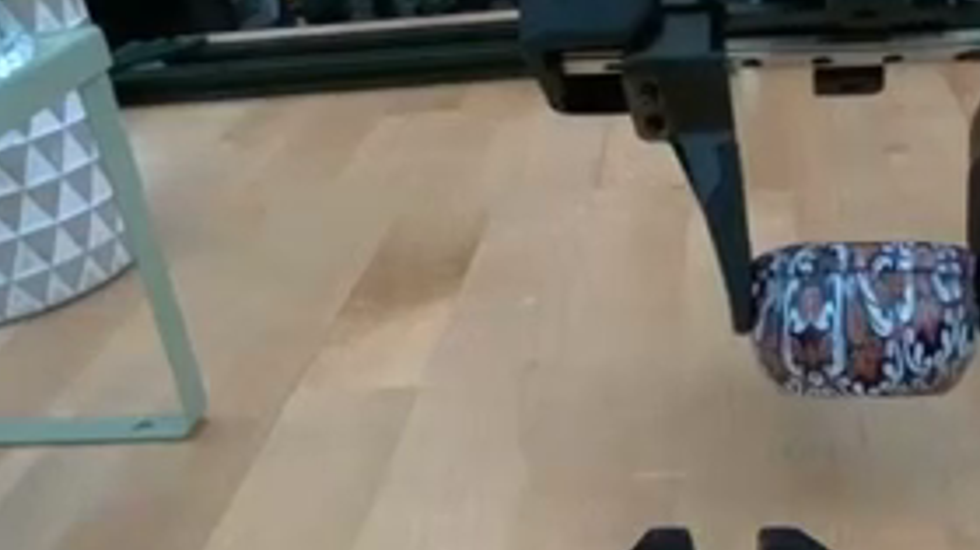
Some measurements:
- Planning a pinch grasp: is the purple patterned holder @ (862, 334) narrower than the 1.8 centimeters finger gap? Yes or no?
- no
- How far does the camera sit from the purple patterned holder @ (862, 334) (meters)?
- Maybe 0.303 meters.
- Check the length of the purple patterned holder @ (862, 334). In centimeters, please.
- Probably 5.8 centimeters.
